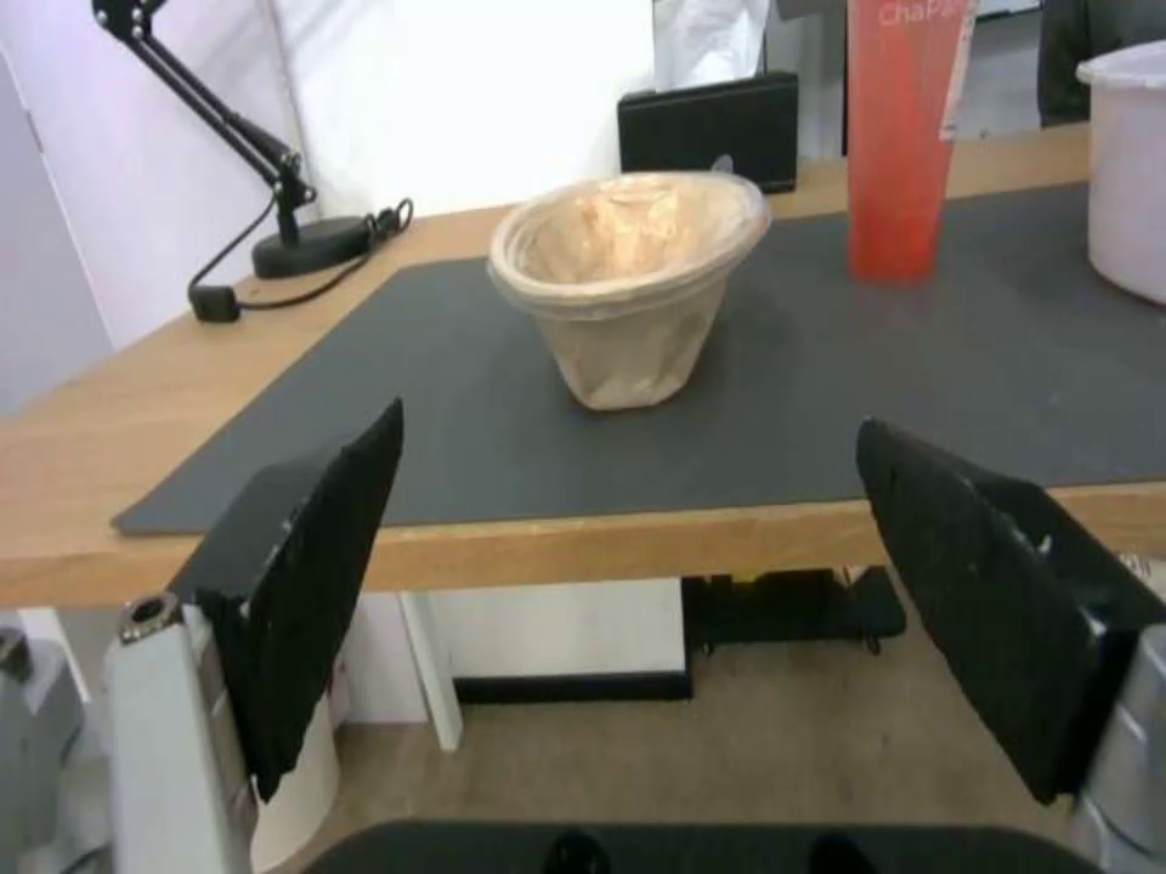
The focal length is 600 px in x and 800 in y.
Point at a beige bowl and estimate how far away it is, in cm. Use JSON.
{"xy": [626, 287], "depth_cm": 25.2}
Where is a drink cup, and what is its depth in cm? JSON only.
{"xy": [905, 135], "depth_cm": 37.0}
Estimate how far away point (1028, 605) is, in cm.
8.1
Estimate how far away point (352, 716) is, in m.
1.266
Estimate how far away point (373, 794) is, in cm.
112.3
